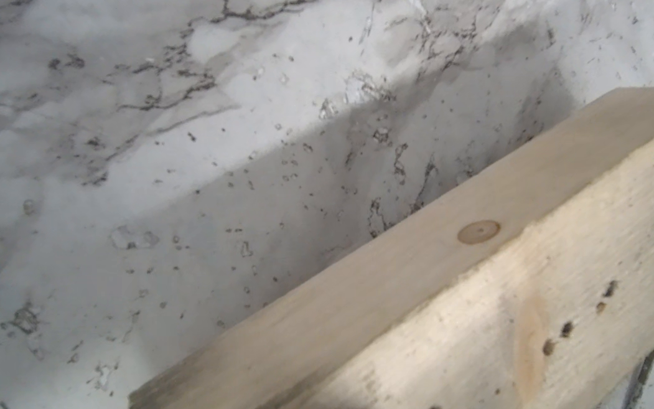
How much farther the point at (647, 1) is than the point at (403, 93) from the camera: 0.03 metres.
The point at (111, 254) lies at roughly 0.11 metres from the camera.
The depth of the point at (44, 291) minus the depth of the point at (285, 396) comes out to 0.03 metres.
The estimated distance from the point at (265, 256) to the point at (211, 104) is 0.04 metres.
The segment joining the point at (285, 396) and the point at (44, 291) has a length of 0.07 metres.
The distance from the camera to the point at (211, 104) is 0.11 metres.
